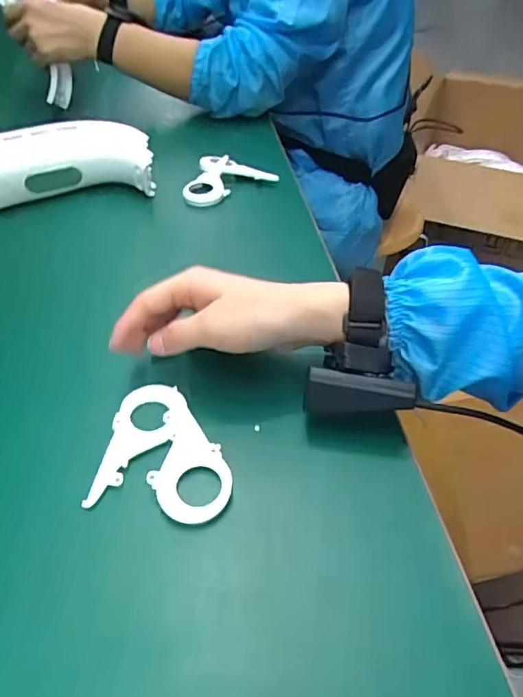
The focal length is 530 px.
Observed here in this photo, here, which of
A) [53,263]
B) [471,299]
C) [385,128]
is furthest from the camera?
[385,128]

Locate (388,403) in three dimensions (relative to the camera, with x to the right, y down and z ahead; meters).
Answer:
(0.080, 0.034, 0.330)

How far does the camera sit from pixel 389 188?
108.9 cm

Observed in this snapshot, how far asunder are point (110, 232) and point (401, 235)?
718 mm

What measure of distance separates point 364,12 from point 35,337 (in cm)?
65.9

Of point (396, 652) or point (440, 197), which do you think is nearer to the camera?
point (396, 652)

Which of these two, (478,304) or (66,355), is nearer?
(478,304)

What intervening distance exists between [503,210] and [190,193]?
101.8 cm

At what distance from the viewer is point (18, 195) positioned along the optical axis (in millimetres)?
547

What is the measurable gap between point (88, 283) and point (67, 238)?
65mm

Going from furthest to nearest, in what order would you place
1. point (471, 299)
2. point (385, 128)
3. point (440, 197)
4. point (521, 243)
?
point (521, 243), point (440, 197), point (385, 128), point (471, 299)

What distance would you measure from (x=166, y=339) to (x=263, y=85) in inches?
18.68

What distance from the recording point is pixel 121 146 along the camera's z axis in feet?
1.82

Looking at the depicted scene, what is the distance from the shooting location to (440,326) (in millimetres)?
323

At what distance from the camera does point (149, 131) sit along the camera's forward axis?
0.76 metres

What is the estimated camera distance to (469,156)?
1952 millimetres

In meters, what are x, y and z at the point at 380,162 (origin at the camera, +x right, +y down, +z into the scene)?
(0.225, -0.352, 0.992)

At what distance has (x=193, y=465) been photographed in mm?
333

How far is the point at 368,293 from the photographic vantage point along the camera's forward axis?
0.34 meters

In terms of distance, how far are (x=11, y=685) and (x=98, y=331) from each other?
41.8 cm

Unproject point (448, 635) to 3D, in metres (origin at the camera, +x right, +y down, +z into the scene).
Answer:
(0.150, 0.230, 0.420)

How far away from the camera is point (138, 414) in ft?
1.20

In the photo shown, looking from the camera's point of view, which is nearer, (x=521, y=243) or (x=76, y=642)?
(x=76, y=642)
